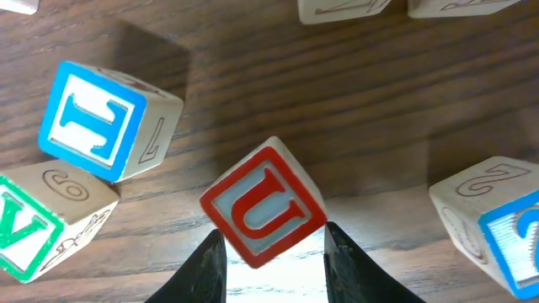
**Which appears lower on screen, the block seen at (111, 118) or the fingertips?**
the fingertips

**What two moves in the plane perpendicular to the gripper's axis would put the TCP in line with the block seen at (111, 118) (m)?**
left: 0.047, then up: 0.045

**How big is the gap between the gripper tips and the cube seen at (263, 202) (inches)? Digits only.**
0.9

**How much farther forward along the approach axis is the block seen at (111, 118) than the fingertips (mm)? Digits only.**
8

